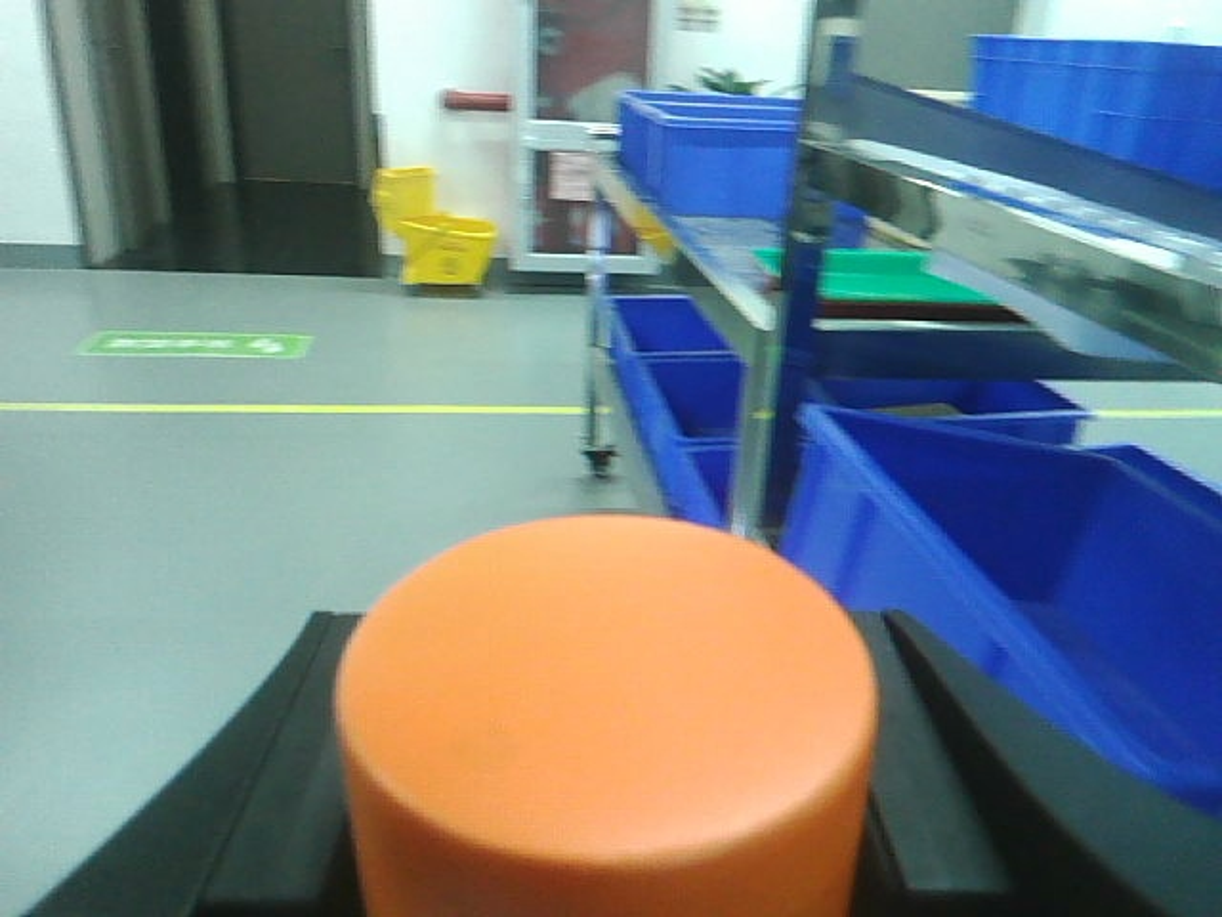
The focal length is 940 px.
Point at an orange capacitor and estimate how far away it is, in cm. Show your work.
Location: (608, 660)
Opposite edges: (337, 715), (877, 715)
Size in the image = 877 - 337 = 540 px
True size ≈ 4.6 cm
Depth = focal length * true size / size in the image = 940 * 4.6 / 540 = 8.0 cm
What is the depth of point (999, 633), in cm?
55.7
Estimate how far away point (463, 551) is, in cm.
10.2
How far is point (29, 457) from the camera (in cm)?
252.5
